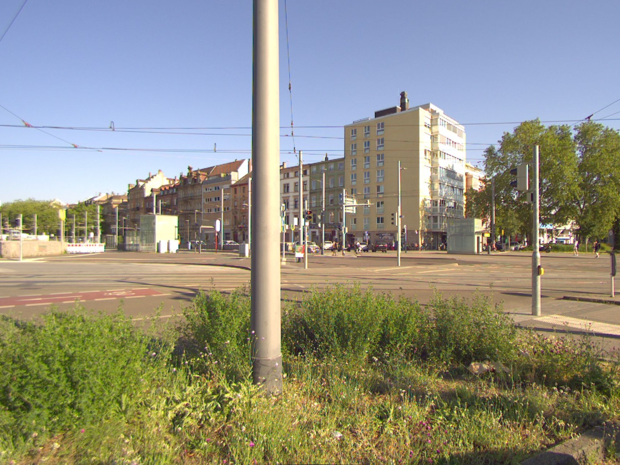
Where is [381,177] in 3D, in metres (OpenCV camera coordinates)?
(12.73, -9.32, 67.11)

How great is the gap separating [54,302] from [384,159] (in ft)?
205

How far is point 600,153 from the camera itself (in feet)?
189

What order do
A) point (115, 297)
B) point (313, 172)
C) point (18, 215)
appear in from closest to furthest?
point (115, 297) → point (18, 215) → point (313, 172)

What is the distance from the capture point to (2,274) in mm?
16219

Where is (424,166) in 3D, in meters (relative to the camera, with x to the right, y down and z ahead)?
(19.59, -10.81, 64.80)

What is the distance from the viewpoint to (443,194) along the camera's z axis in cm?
6726

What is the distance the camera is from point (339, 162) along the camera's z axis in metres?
76.6

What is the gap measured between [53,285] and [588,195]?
7329 centimetres

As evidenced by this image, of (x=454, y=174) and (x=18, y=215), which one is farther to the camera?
(x=454, y=174)

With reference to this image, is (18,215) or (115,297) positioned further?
(18,215)

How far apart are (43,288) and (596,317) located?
14.1 meters

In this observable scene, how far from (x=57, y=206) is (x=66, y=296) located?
3546 cm

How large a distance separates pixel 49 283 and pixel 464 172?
255ft

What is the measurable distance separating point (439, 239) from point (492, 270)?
53.5 m

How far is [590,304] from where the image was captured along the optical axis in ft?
29.1

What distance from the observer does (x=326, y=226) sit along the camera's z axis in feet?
248

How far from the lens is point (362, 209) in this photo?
230ft

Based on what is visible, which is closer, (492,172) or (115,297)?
(115,297)

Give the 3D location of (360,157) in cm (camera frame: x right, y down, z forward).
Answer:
(946, -1323, 7035)

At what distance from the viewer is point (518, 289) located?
37.7ft

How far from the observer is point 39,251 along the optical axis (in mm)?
36548

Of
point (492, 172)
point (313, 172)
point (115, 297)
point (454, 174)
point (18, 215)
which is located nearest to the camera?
point (115, 297)
